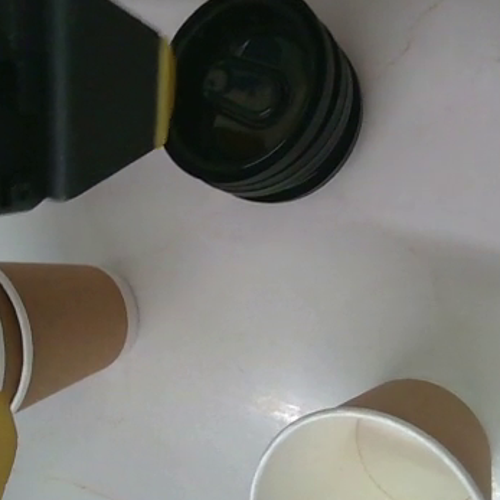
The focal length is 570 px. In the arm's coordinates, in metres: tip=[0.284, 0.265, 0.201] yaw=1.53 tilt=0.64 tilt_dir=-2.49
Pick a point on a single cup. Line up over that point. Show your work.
Single cup: at (378, 486)
Spot straight below the gripper: (465, 296)
Offset right in the picture ≈ -0.042 m
Offset up in the picture ≈ -0.098 m
Picture right, in the arm's axes = (cos(yaw), sin(yaw)) = (cos(1.53), sin(1.53)) = (0.041, 0.999)
Picture up, in the arm's axes = (-sin(yaw), cos(yaw)) = (-0.999, 0.041)
Move = offset right × picture right + offset up × picture up = -0.042 × (0.041, 0.999) + (-0.098) × (-0.999, 0.041) = (0.096, -0.046) m
Goal = tip + move = (0.284, 0.265) + (0.096, -0.046) = (0.380, 0.219) m
Distance to move = √(0.096² + (-0.046)²) = 0.106 m
Lined up before moving (within 0.02 m)? 0.106 ≥ 0.02, so no
